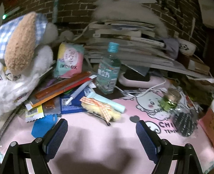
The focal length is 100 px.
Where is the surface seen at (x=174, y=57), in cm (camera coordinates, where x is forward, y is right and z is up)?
(33.1, 28.4, 12.9)

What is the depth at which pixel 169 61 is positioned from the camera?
0.273 metres

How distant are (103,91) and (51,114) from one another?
124mm

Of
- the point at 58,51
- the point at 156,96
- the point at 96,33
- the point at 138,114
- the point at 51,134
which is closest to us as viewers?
the point at 51,134

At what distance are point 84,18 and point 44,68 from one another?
523 mm

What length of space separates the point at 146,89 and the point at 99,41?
0.719ft

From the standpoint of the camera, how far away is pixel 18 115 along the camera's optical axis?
0.400ft

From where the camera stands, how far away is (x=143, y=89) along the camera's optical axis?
277mm

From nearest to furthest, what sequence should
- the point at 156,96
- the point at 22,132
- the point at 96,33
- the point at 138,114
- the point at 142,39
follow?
the point at 22,132
the point at 138,114
the point at 156,96
the point at 142,39
the point at 96,33

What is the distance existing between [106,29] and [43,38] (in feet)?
0.757

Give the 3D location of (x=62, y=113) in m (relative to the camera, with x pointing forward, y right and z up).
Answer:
(0.157, -0.080, -0.046)

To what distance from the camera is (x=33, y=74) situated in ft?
0.424

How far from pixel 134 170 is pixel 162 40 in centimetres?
39.9

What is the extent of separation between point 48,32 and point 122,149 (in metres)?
0.261

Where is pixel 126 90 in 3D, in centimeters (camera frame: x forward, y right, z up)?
(25.0, 5.0, -1.0)

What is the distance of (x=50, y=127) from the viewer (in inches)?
4.99

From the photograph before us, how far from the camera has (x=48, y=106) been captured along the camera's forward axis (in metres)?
0.157

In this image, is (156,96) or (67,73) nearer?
(67,73)

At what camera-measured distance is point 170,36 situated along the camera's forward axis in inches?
20.06

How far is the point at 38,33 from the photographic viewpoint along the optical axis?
0.130 m

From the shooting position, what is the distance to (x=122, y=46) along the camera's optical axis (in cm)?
28.5

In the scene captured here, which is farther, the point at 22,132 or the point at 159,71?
the point at 159,71

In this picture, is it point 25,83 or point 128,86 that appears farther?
point 128,86
